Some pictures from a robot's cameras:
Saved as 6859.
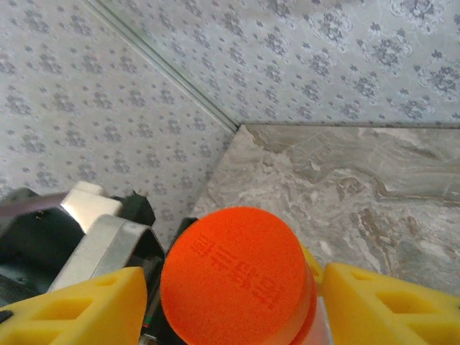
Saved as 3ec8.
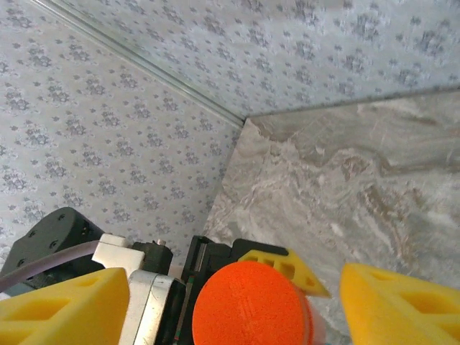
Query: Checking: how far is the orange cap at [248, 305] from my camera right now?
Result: 12.2 centimeters
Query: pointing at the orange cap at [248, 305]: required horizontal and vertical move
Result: right by 0.7 centimeters and down by 3.2 centimeters
